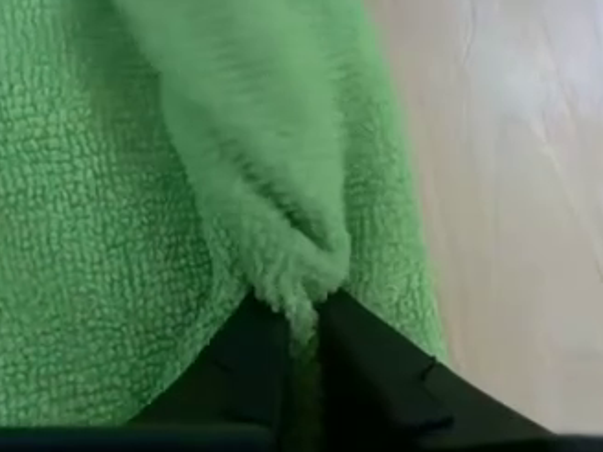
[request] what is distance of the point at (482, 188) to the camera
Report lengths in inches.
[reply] Close to 5.6 in.
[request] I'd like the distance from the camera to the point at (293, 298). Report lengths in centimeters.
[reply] Around 9.8 cm.
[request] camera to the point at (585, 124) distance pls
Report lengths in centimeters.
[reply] I'd say 15.5 cm.
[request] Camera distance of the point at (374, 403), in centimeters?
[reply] Its depth is about 6.6 cm.
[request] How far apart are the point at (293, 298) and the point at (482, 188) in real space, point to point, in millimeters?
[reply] Close to 66 mm.
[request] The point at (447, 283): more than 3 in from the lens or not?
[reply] yes
